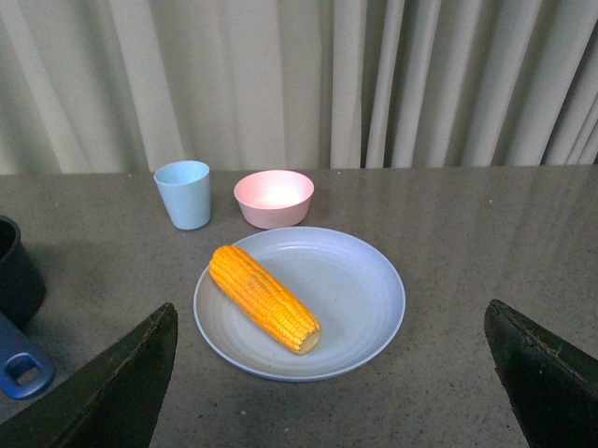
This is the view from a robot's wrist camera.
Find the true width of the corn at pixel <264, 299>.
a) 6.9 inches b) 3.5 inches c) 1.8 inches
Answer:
c
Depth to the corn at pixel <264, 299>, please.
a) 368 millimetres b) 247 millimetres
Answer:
a
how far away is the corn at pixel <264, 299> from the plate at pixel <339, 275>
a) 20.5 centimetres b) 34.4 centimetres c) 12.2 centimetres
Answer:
c
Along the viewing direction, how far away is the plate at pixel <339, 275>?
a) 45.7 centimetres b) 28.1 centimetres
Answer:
a
